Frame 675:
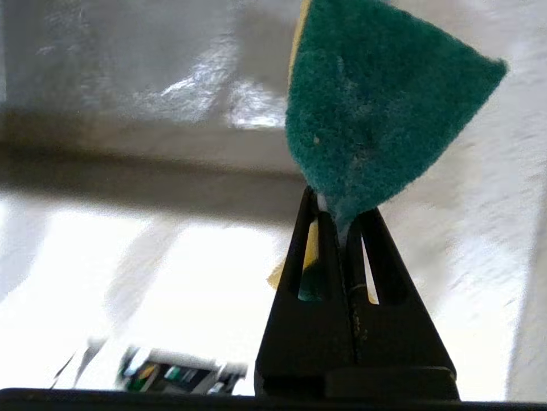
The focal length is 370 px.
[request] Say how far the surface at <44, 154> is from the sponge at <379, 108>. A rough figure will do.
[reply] Approximately 10 in.
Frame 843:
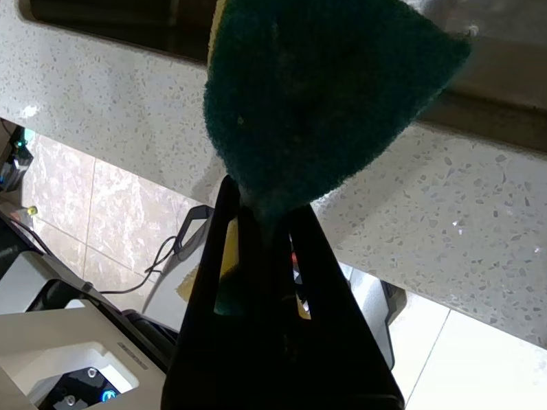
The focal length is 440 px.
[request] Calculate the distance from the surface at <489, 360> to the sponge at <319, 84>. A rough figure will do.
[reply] Approximately 49 in.
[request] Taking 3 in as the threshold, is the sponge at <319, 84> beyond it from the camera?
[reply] Yep.
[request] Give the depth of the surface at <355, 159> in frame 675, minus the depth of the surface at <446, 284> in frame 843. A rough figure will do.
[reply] -7 in.
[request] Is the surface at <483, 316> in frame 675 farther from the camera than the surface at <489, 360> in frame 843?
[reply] Nope.
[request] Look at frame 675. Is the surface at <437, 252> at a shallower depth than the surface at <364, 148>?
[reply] Nope.
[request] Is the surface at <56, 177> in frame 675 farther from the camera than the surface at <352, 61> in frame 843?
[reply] Yep.
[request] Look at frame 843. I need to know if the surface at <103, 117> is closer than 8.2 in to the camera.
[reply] Nope.
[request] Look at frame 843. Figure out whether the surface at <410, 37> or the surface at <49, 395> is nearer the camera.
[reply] The surface at <410, 37>.
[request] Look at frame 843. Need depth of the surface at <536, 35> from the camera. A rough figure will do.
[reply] Approximately 16 in.
